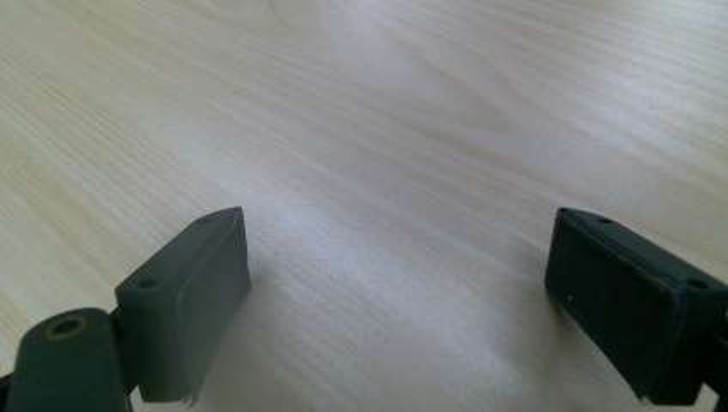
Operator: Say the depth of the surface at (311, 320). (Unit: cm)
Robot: 9.8 centimetres
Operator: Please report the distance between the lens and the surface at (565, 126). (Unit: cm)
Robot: 12.6 centimetres
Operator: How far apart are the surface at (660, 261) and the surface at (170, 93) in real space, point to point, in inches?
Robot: 5.9 inches
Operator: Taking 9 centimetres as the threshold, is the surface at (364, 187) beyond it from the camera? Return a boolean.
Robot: True
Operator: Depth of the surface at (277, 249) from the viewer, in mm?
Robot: 107 millimetres
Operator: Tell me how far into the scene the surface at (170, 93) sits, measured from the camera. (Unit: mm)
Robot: 136 millimetres
